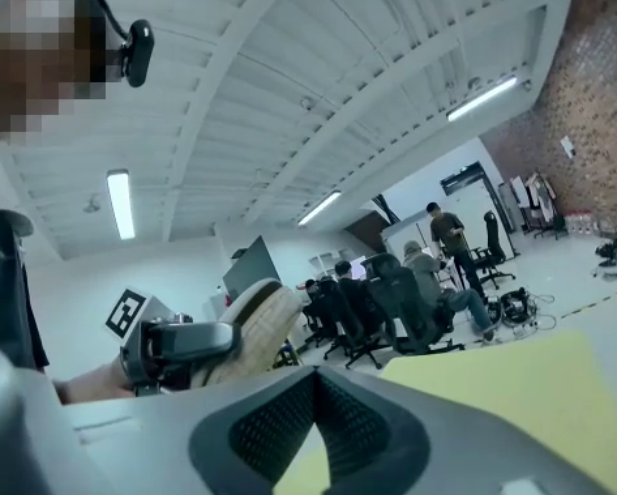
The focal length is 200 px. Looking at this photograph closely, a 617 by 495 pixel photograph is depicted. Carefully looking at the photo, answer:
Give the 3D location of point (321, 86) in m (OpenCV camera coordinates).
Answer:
(0.112, -1.685, 1.770)

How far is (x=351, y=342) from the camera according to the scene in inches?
77.50

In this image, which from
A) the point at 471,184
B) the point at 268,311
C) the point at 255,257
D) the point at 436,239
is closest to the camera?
the point at 268,311

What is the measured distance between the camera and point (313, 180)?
3.682 meters

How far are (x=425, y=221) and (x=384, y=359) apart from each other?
364.4 cm

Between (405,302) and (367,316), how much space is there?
827 millimetres

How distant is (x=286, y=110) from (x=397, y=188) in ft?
17.038

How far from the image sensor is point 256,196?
11.229 feet

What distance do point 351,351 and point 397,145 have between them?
352.5 cm

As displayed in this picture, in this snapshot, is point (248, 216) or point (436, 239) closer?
point (436, 239)

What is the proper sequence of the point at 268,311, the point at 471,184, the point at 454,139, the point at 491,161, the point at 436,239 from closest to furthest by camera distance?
the point at 268,311 → the point at 436,239 → the point at 454,139 → the point at 471,184 → the point at 491,161

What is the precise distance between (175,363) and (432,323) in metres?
1.515

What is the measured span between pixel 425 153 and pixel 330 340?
4066mm

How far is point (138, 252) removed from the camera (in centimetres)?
264.0

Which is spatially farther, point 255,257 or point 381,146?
point 381,146

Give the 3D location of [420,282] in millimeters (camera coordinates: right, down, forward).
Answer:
(969, 292, 1517)

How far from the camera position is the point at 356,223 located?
514.0 cm

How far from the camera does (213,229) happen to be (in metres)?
3.669

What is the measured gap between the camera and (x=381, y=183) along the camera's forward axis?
154.76 inches

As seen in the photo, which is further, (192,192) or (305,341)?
(305,341)

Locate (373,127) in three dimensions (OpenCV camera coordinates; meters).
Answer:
(0.960, -1.847, 2.682)

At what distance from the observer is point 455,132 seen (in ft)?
9.103

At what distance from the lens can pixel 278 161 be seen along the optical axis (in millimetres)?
2758
